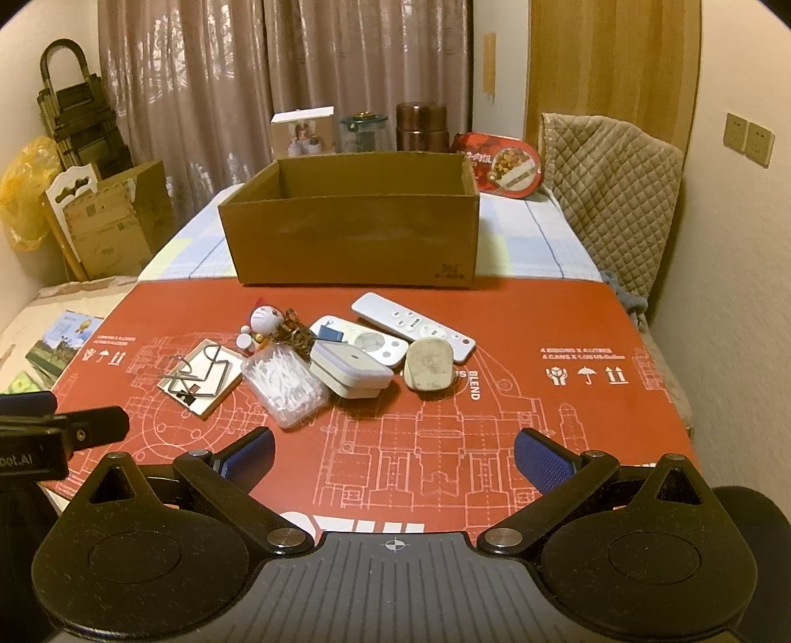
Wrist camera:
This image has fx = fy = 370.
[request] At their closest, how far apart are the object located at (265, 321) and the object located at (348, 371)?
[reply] approx. 3.3 inches
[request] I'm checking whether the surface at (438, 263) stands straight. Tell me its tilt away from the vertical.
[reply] approx. 1°
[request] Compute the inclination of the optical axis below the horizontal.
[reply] approx. 40°
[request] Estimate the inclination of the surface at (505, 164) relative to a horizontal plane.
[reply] approx. 76°
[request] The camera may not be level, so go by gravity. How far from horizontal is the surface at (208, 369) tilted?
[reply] approx. 1°
